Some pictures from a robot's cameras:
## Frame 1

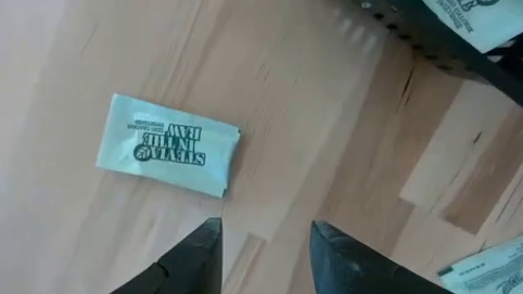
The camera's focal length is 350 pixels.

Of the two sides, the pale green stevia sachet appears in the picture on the left.
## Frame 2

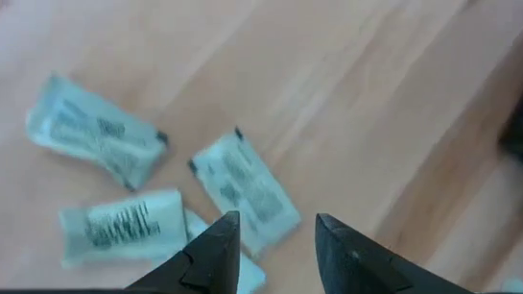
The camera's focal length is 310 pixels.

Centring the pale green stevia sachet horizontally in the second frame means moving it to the right.
